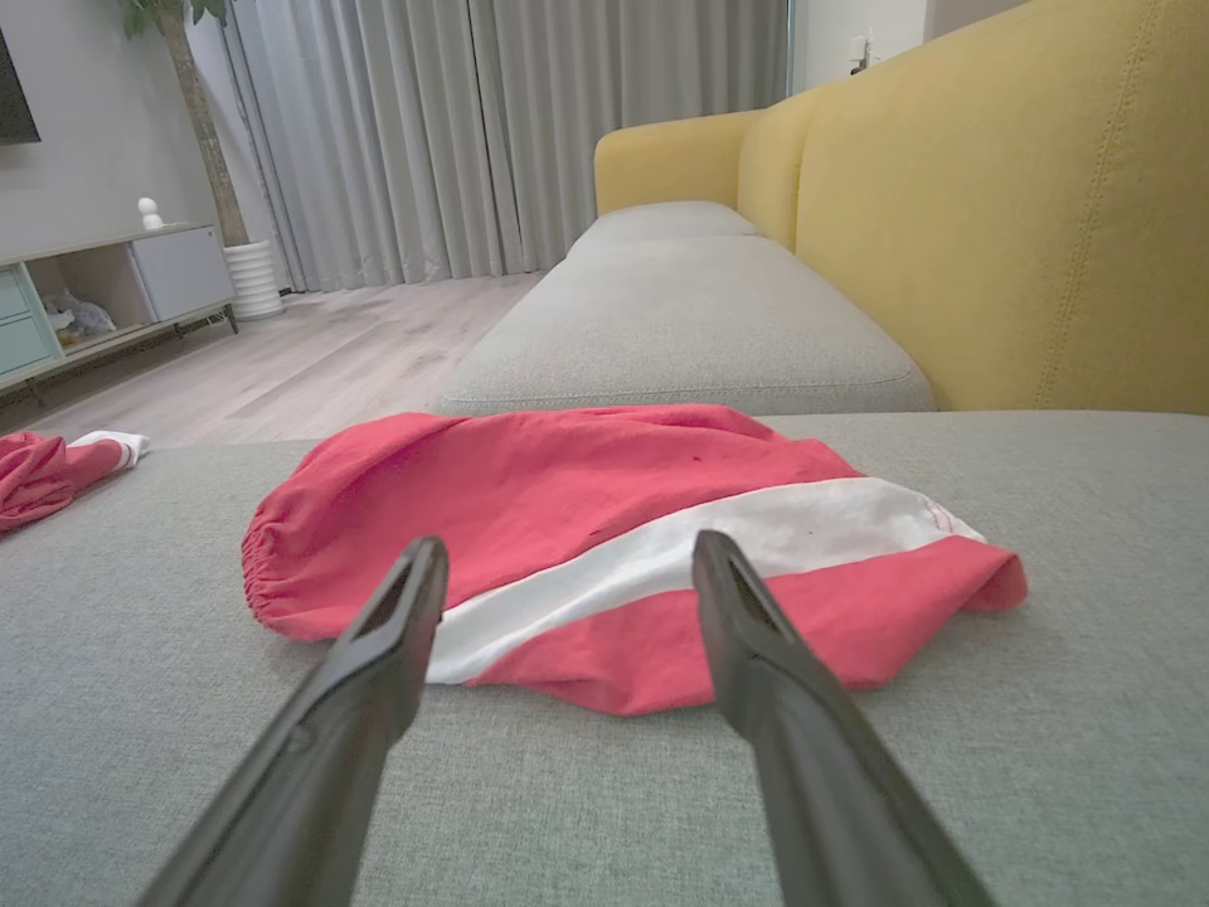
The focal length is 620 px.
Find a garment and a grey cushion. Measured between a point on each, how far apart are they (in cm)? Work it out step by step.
Garment: pixel (568, 499), depth ≈ 25.8 cm
Grey cushion: pixel (3, 732), depth ≈ 24.6 cm
Gap across the image ≈ 25.1 cm
Depth gap = 25.8 - 24.6 = 1.2 cm
Straight-line distance = √(gap across the image² + depth gap²) = √(25.1² + 1.2²) = 25.1 cm
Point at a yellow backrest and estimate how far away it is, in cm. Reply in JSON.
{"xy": [1083, 205], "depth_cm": 48.1}
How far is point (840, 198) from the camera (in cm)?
110.8
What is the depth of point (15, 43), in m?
2.189
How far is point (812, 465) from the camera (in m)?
0.268
